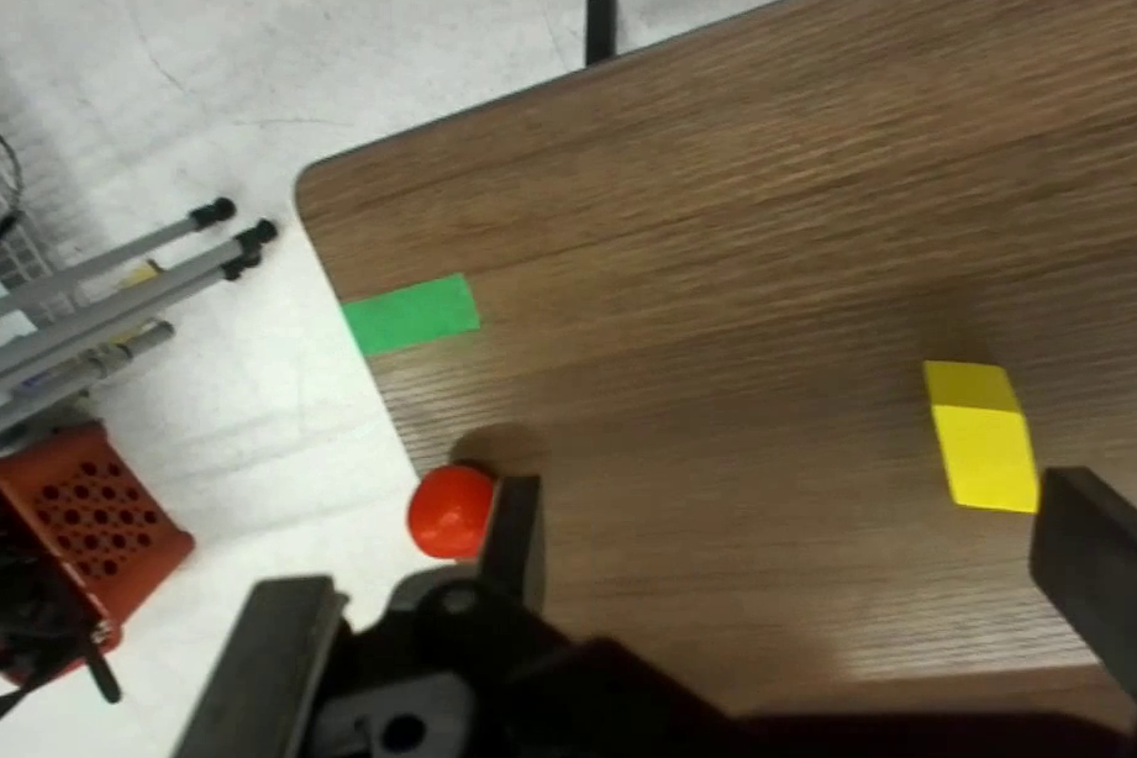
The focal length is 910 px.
Physically, the yellow block at [979, 438] is about 5.5 centimetres in length.
The 3D distance between the counter at [705, 235] and the yellow block at [979, 438] comes to 12.0 centimetres.
The counter at [705, 235] sits 33.5 centimetres from the camera.
